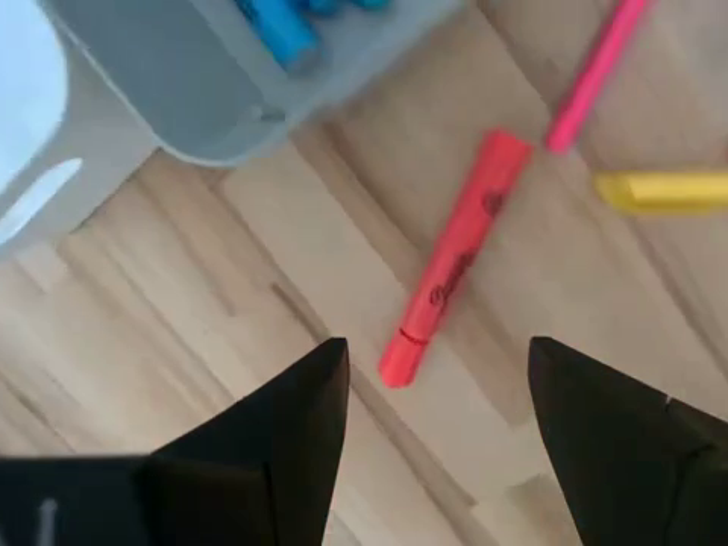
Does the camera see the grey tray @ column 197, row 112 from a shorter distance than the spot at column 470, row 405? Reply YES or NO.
YES
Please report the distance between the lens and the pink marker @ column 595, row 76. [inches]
The pink marker @ column 595, row 76 sits about 6.9 inches away.
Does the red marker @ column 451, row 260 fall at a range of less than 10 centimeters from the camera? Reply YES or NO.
NO
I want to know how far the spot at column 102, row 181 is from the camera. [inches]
Around 8.4 inches.
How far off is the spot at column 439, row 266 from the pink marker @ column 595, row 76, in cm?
About 9.2 centimeters, straight-line.
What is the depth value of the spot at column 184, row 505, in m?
The depth is 0.041 meters.
